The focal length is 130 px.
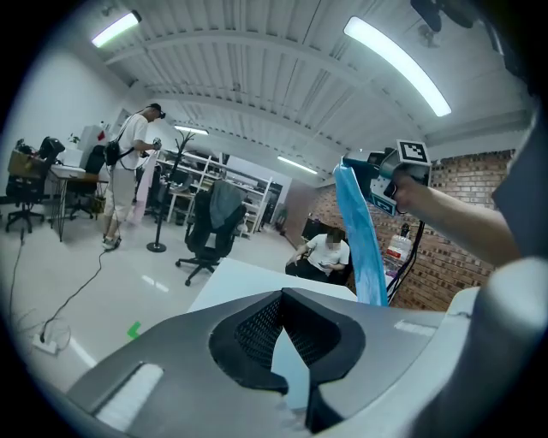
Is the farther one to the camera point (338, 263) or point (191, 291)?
point (338, 263)

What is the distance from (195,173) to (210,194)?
3.31 meters

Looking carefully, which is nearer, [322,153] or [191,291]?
[191,291]

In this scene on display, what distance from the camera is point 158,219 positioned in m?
1.47

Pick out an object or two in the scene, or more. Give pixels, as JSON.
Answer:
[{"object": "bag", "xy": [360, 231]}]

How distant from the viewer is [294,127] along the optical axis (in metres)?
2.24

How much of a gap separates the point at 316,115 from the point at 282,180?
342.0 cm

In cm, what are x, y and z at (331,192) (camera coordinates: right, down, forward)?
(156.9, -81.3, 350.2)

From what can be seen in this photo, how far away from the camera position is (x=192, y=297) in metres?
1.07

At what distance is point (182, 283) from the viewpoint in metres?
1.19

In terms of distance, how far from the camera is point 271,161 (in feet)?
13.82

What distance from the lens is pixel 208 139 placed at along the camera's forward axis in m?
3.75

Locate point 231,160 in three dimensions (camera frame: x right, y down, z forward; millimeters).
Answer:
(-1873, -2517, 4890)

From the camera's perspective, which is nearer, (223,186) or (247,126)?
(223,186)

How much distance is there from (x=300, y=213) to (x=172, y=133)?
5593 millimetres

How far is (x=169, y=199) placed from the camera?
2719 mm

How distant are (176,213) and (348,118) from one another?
13.729 feet

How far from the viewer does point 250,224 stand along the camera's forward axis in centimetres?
382.4
